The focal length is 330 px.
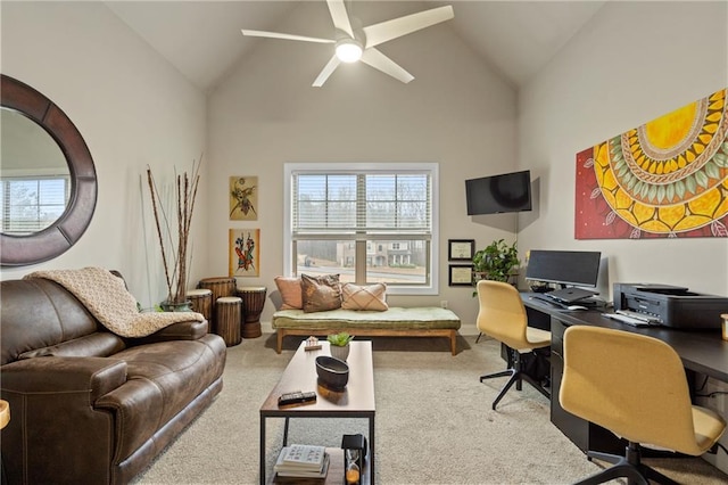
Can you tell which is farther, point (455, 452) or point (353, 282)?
point (353, 282)

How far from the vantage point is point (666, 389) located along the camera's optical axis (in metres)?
1.30

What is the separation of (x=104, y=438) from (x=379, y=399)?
1.75 m

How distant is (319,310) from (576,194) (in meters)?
2.98

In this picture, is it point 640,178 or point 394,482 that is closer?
point 394,482

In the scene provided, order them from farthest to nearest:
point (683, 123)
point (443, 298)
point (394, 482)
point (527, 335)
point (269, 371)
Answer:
point (443, 298) > point (269, 371) > point (527, 335) > point (683, 123) > point (394, 482)

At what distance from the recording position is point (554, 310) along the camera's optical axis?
7.86ft

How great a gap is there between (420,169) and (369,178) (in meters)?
0.71

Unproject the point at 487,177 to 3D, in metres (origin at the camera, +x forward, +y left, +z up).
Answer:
(4.25, -1.57, 0.83)

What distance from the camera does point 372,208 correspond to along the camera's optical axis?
462 cm

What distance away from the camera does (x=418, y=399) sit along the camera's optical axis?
2664mm

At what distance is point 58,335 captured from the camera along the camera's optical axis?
201cm

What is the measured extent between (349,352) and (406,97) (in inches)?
139

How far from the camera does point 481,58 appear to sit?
445 cm

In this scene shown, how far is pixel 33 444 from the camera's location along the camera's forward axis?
60.9 inches

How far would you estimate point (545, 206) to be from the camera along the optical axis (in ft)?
12.3

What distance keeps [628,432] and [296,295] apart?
3372 mm

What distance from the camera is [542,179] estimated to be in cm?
382

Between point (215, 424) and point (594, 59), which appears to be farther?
point (594, 59)

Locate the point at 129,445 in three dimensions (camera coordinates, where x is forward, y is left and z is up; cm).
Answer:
(160, 113, -97)

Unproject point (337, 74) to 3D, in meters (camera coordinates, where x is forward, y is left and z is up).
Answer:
(4.45, 0.36, 2.23)

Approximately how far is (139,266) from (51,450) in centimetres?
205

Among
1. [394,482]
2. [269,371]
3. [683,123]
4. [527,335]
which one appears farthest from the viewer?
[269,371]
